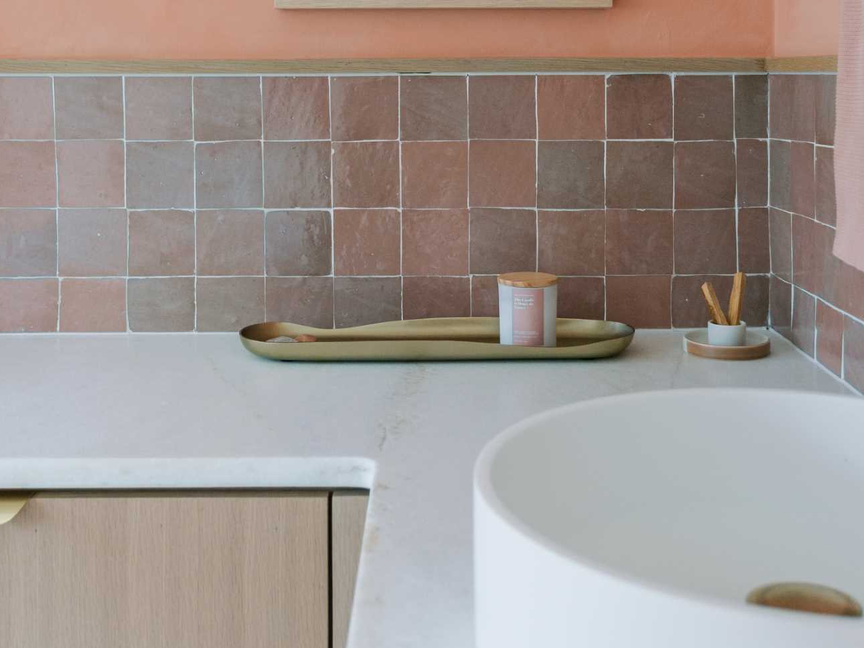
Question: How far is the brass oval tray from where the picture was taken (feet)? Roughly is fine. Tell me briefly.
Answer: It's roughly 7 feet from the lens.

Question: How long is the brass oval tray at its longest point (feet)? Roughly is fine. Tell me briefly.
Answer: My estimate is 2 feet.

